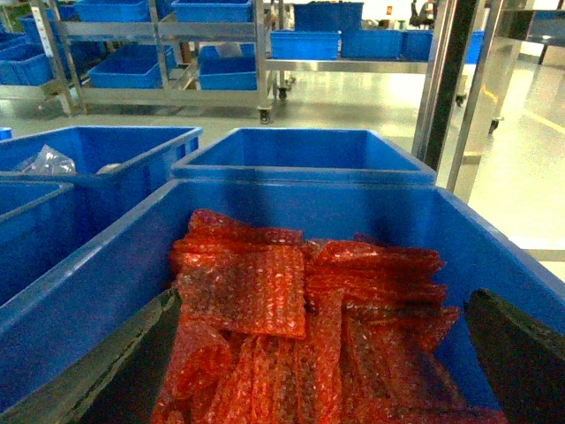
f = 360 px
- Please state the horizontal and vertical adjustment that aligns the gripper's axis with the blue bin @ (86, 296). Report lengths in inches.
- Left 6.2in; down 4.2in
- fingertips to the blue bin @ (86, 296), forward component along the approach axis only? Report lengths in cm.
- Around 11.6cm
